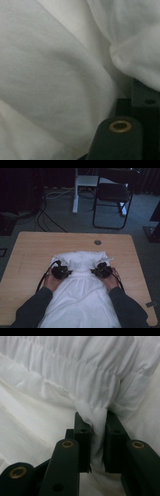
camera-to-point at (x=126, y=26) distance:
4.2 inches
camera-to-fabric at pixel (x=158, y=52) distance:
3.5 inches
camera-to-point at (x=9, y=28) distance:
4.4 inches
